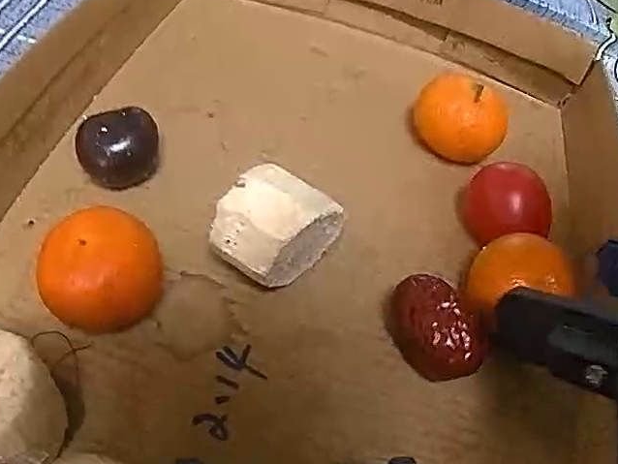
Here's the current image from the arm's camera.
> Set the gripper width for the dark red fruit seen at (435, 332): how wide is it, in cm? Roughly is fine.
2 cm
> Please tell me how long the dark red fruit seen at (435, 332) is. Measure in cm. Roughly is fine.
3 cm
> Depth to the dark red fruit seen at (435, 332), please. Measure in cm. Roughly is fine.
16 cm
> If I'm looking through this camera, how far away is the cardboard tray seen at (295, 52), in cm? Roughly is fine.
24 cm
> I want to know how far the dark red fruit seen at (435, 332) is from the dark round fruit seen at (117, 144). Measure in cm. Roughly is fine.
11 cm
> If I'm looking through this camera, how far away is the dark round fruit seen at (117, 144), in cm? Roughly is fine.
17 cm
